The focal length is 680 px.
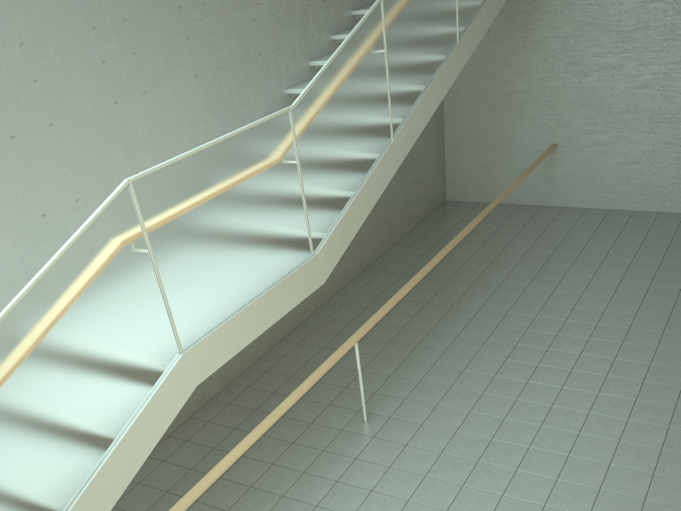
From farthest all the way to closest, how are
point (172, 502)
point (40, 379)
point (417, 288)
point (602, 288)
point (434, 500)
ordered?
1. point (417, 288)
2. point (602, 288)
3. point (172, 502)
4. point (434, 500)
5. point (40, 379)

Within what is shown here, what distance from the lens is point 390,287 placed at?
8.72m

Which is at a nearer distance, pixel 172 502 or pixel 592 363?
pixel 172 502

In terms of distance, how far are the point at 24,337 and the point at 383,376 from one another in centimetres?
407

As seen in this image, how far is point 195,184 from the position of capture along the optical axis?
4.23 metres

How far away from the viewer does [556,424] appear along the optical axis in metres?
5.68

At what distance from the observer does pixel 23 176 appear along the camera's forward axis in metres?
5.04

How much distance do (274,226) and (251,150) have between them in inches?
20.1

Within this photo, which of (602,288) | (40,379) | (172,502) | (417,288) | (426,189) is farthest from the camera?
(426,189)

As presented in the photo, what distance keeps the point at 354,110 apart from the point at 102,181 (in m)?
1.98

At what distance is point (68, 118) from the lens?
536 cm

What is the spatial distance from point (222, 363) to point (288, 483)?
4.91 feet

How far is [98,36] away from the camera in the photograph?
5598mm

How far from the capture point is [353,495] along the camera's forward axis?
5.13m

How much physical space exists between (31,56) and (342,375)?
3.61m

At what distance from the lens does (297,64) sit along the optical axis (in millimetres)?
7760

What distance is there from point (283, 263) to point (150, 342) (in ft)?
4.42

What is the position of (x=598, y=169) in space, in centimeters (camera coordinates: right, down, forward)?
(356, -112, 1015)

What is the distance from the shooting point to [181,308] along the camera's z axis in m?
4.15

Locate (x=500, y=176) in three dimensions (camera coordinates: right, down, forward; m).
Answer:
(2.38, -1.11, 10.89)

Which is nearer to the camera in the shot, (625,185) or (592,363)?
(592,363)

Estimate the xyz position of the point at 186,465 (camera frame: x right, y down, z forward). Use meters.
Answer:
(-1.36, 1.78, 5.78)
